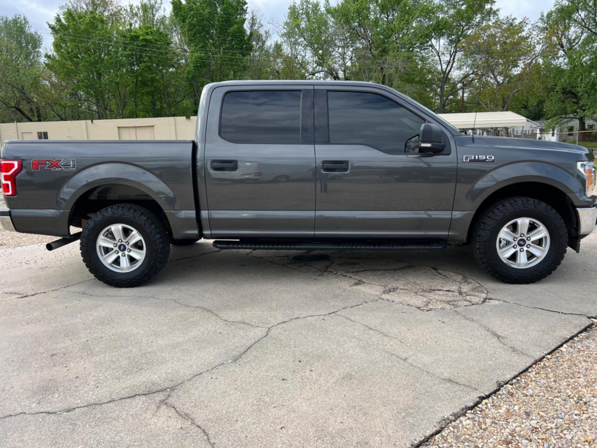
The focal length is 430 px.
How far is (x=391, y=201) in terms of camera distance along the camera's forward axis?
166 inches

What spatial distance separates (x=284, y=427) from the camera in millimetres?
2236

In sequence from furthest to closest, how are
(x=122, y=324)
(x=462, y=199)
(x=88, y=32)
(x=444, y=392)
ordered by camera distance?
(x=88, y=32), (x=462, y=199), (x=122, y=324), (x=444, y=392)

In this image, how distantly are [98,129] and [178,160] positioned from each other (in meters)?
34.5

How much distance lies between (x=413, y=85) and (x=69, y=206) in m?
40.1

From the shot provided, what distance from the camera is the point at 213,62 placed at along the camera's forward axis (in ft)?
123

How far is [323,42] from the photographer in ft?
122

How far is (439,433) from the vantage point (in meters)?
2.18

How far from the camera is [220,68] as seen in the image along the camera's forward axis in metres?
38.1

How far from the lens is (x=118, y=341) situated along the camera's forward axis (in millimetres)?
3264

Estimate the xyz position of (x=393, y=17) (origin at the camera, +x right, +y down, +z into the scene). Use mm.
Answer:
(9050, -19619, 40969)

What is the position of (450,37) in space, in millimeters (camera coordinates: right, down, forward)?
(15388, -18779, 43500)

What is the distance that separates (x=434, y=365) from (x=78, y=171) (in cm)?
364

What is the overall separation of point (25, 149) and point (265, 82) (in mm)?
2447

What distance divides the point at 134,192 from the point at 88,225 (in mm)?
555

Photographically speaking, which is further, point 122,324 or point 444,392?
point 122,324

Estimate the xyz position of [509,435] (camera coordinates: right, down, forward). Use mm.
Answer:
(1055, 1057, 2150)

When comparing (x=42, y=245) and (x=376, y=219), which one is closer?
(x=376, y=219)

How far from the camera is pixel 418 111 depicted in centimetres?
424

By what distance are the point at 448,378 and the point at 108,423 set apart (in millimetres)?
1980

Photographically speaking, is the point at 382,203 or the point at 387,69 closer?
the point at 382,203

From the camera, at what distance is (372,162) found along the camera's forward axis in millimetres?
4164

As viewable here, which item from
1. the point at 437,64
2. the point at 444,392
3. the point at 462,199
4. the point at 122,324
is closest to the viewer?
the point at 444,392
